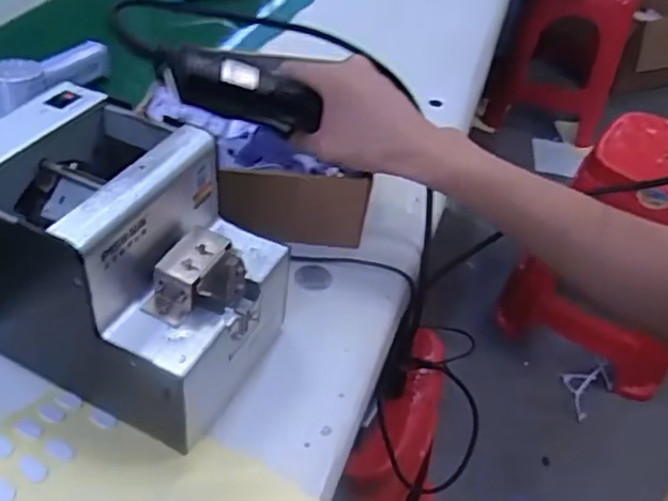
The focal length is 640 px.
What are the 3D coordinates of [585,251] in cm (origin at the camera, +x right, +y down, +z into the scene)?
(17.3, 0.1, 45.9)

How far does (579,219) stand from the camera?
456 mm

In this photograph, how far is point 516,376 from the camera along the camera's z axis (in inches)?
58.02

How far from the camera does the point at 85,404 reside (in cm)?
39.2

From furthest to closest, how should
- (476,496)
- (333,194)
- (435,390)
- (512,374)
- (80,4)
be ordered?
(512,374) → (476,496) → (80,4) → (435,390) → (333,194)

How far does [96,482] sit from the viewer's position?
1.148ft

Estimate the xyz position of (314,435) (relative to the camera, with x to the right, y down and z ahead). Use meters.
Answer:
(-0.013, 0.117, 0.404)

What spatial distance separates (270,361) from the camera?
44.7 cm

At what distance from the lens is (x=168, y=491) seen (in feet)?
1.173

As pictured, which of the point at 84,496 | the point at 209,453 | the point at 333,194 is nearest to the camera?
the point at 84,496

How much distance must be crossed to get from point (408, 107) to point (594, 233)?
16.0 cm

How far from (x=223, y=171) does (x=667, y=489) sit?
3.931 ft

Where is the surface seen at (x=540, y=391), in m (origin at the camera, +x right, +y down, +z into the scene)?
(0.452, 0.313, 1.454)

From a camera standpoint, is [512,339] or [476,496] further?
[512,339]

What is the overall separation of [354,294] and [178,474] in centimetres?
19.7

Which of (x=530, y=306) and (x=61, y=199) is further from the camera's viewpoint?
(x=530, y=306)

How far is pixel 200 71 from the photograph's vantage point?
17.57 inches

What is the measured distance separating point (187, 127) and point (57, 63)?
14.23 inches

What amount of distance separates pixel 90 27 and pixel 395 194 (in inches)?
29.50

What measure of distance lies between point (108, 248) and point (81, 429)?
12.6cm

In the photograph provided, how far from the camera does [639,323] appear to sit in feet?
1.495

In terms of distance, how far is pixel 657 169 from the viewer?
132.7 centimetres

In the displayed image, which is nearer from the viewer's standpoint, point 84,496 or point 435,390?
point 84,496
